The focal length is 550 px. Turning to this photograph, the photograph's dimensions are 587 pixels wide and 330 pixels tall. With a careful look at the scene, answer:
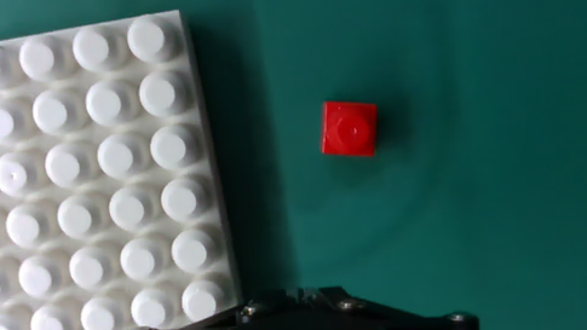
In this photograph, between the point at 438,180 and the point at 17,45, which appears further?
the point at 438,180

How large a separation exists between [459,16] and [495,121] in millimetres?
72

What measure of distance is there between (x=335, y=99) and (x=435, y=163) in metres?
0.078

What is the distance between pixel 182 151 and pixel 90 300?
0.112 m

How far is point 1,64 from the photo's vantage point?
31.8 centimetres

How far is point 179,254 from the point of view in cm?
33.1

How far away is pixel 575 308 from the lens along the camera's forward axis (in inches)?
14.58

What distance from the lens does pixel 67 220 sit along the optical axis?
331mm

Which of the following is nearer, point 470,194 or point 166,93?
point 166,93

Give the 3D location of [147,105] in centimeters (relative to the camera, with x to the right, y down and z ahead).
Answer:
(-8.4, -3.4, 31.7)

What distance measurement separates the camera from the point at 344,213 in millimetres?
365

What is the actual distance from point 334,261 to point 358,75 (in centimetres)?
12.6

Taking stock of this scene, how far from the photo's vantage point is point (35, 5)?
35.1 centimetres

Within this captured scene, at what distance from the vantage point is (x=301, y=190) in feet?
1.193

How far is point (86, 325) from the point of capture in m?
0.340

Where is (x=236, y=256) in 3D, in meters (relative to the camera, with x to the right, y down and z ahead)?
(-0.038, 0.062, 0.370)

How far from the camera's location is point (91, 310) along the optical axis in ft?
1.110

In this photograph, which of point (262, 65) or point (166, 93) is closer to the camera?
point (166, 93)

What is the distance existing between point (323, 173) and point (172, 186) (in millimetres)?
99

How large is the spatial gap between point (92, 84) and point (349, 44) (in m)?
0.159

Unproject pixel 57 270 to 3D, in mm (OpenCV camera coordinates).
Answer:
(-143, 64, 339)
